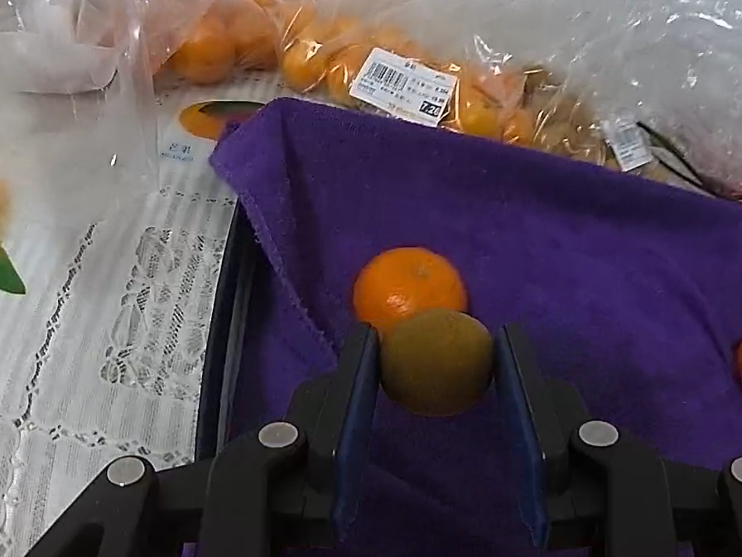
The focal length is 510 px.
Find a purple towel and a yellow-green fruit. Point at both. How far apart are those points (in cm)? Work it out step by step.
Purple towel: at (634, 285), depth ~ 25.7 cm
Yellow-green fruit: at (436, 360), depth ~ 10.6 cm
Difference in the image plane ~ 10.8 cm
Depth difference = 25.7 - 10.6 = 15.1 cm
Total distance = sqrt(difference in the image plane**2 + depth difference**2) = sqrt(10.8**2 + 15.1**2) = 18.6 cm
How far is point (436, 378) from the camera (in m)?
0.106
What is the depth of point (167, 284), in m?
0.172
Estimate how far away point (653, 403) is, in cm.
19.7
